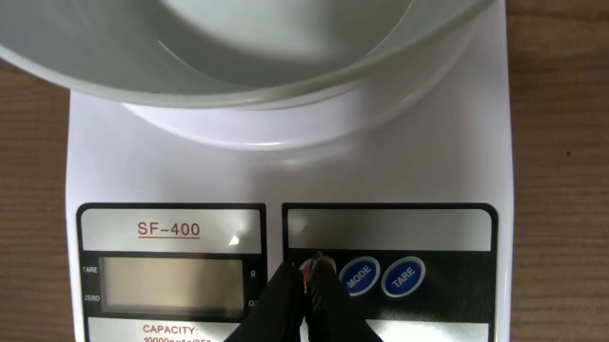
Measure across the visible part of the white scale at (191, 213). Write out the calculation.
Actual size ≈ 15.0 cm
Edges: (68, 172), (512, 172)
Size in pixels = 512 − 68 = 444 px
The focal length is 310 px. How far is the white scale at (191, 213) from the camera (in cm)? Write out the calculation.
Distance = focal length × actual size / size in pixels = 310 × 15.0 / 444 = 10.5 cm
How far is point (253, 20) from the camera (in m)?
0.090
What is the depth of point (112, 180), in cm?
10.7
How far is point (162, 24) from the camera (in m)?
0.090
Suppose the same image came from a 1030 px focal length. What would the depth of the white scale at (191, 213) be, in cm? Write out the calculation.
Distance = focal length × actual size / size in pixels = 1030 × 15.0 / 444 = 34.8 cm
